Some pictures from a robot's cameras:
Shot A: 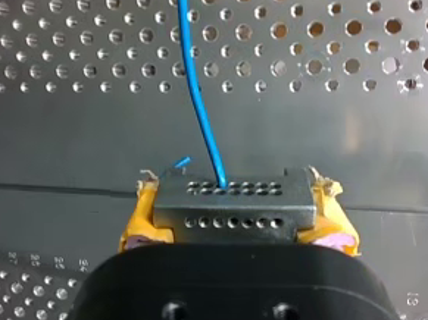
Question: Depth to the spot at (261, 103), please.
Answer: 0.27 m.

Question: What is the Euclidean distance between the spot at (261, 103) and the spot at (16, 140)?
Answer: 0.18 m.

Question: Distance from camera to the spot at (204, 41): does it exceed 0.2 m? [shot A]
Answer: Yes.

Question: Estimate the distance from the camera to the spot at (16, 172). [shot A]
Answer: 0.33 m.

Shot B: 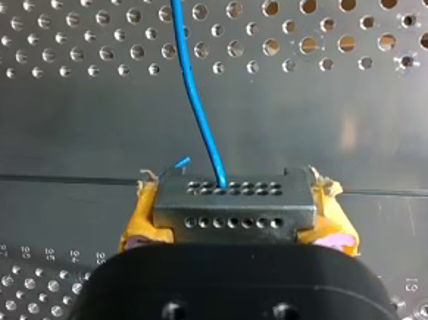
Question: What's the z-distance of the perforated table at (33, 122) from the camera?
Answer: 0.31 m.

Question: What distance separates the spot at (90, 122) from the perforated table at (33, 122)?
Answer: 0.04 m.

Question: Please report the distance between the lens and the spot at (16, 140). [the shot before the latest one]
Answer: 0.33 m.

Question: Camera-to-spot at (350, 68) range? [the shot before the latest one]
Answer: 0.25 m.

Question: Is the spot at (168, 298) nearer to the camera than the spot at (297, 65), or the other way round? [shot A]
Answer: The spot at (168, 298).

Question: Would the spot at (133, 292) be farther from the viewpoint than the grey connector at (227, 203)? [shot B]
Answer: No.

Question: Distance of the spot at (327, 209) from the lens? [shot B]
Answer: 0.13 m.

